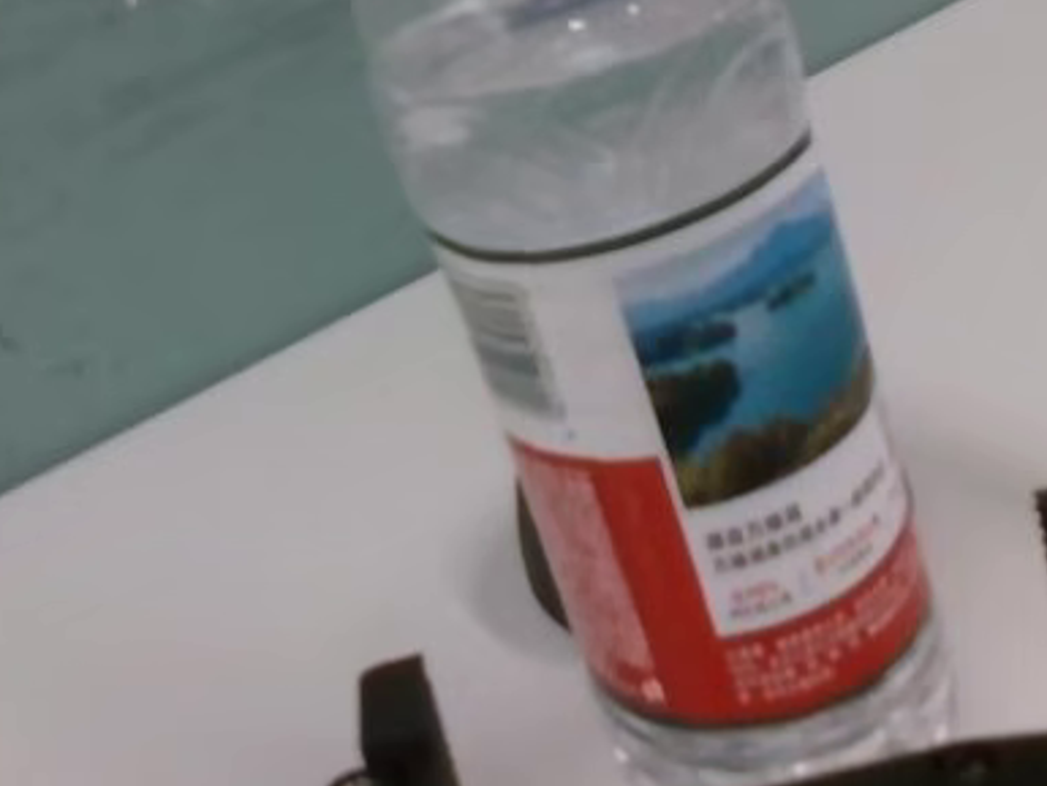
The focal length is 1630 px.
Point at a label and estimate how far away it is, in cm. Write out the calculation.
Position in the image: (681, 376)
Endpoints: (530, 503), (877, 409)
Span in the image = sqrt((877 - 530)^2 + (503 - 409)^2) = 360 px
Real span: about 5.7 cm
Distance = focal length * real span / span in the image = 1630 * 5.7 / 360 = 25.8 cm
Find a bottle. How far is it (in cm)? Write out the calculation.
Position in the image: (577, 28)
Endpoints: (436, 248), (810, 141)
Span in the image = sqrt((810 - 436)^2 + (248 - 141)^2) = 389 px
Real span: about 5.8 cm
Distance = focal length * real span / span in the image = 1630 * 5.8 / 389 = 24.3 cm
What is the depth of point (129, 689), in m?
0.404
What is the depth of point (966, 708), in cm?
30.8
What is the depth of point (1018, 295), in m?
0.435
